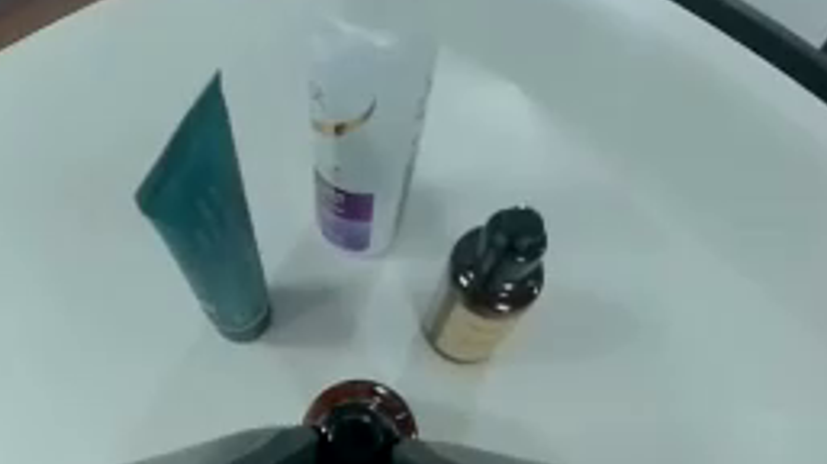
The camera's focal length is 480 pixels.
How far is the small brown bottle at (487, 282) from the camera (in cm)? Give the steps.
Real span ≈ 2.8 cm
Edges: (449, 267), (536, 302)
Span in the image = √((536 - 449)² + (302 - 267)²) = 94 px
Distance = focal length · real span / span in the image = 480 · 2.8 / 94 = 14.3 cm
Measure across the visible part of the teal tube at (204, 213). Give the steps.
Real span ≈ 2.4 cm
Edges: (155, 225), (246, 204)
Span in the image = √((246 - 155)² + (225 - 204)²) = 93 px
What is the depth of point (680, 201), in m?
0.23
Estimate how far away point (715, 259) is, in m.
0.21
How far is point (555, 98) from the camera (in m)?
0.28
